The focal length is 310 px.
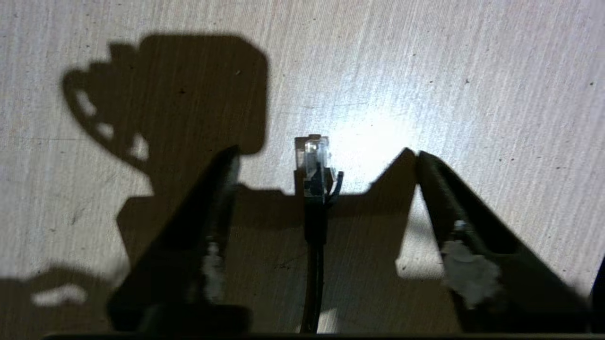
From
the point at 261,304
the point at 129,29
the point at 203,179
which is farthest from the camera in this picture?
the point at 261,304

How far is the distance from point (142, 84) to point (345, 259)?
0.12m

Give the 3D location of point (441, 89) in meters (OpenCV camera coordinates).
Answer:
(0.061, -0.037, 0.133)

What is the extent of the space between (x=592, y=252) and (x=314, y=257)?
0.14 meters

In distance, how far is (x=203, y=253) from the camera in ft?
0.24

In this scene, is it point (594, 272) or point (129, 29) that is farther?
point (594, 272)

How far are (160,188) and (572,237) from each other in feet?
0.65

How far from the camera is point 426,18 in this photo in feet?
0.42

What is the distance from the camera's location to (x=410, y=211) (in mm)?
142

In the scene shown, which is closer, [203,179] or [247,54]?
[203,179]

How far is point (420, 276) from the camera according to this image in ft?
0.49

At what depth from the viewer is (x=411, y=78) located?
0.431ft

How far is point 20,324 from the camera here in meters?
0.14

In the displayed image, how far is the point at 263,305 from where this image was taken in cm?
14.8

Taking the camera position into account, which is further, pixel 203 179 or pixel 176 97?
pixel 176 97

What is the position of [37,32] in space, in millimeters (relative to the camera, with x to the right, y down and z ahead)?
(-106, -57, 122)

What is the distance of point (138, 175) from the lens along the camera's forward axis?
0.13m

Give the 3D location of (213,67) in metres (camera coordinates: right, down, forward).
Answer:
(-0.037, -0.044, 0.127)

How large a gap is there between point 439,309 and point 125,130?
0.17 metres

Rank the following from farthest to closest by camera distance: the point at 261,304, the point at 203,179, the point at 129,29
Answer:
the point at 261,304, the point at 129,29, the point at 203,179

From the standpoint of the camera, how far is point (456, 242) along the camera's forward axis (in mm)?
84

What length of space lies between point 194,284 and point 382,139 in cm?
9.9

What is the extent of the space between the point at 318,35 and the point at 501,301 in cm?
11.1
